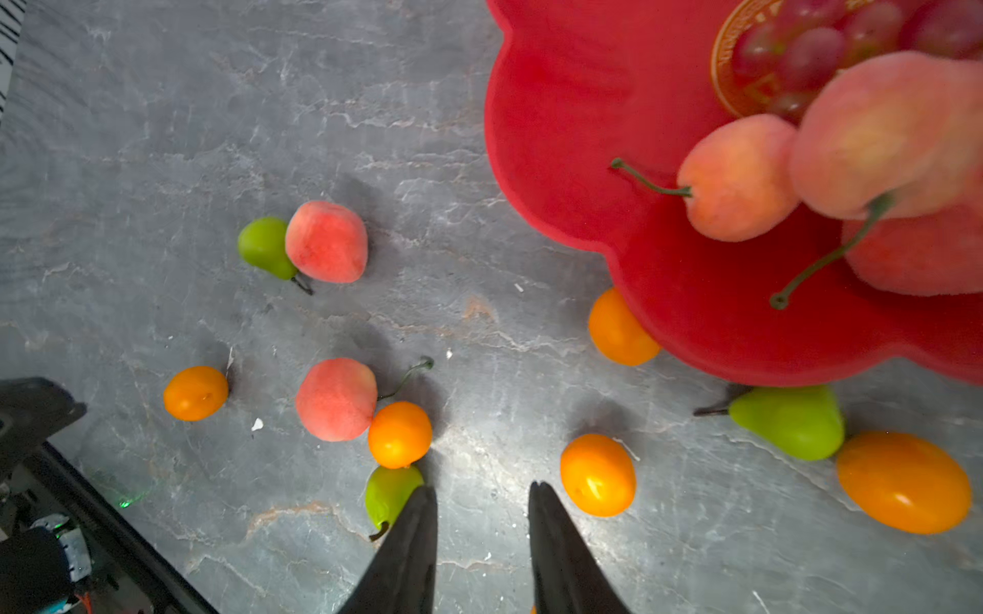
Left or right: where is the stem at (882, 203) relative to the jaws?
right

Before grasping the peach at (325, 231), what lateral and vertical alignment move is needed?
left 7.7 cm / up 4.0 cm

How far across, left or right, is the red fruit bowl at (599, 88) from the jaws?
right 5.7 cm

